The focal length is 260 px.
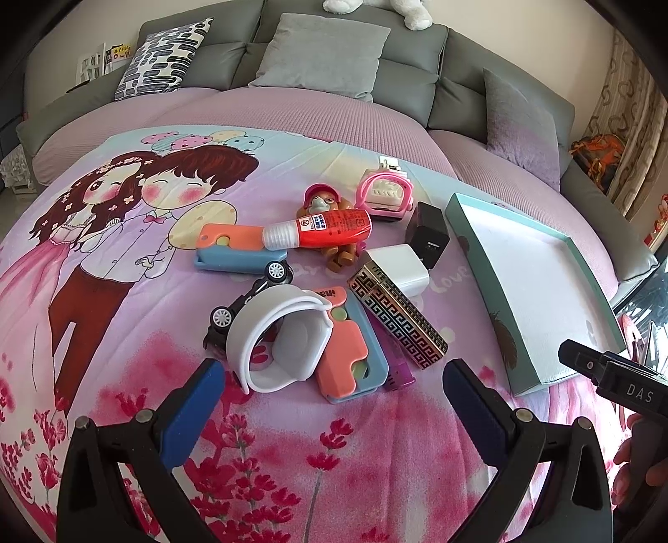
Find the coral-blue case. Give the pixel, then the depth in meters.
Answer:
[355,359], 0.138 meters

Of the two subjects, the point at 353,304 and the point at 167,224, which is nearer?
the point at 353,304

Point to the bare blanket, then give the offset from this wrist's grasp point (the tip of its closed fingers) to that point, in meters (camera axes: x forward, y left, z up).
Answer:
(292, 451), offset (-0.017, 0.021, -0.051)

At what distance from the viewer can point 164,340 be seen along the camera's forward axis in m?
0.135

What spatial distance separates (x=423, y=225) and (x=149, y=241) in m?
0.235

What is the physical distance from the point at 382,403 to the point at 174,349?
5.18 inches

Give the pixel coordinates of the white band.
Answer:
[267,334]

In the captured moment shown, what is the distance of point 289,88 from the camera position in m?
0.599

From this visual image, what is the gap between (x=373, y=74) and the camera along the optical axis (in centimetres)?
62.0

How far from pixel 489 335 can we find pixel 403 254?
0.341ft

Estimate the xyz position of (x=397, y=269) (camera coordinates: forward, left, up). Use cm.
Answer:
(18.1, -4.7, 1.3)

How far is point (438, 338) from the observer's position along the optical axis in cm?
15.5

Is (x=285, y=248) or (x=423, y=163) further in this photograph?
(x=423, y=163)

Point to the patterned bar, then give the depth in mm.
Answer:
(397,318), 158 mm

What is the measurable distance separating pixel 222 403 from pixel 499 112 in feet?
3.452

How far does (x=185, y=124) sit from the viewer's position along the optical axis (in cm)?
37.5

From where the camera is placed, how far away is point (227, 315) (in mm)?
124

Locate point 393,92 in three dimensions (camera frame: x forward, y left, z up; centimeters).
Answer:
(70.1, -21.6, 69.4)

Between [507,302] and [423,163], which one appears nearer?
[507,302]

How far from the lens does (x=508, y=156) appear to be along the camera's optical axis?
63.9cm

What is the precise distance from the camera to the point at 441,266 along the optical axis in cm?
22.7
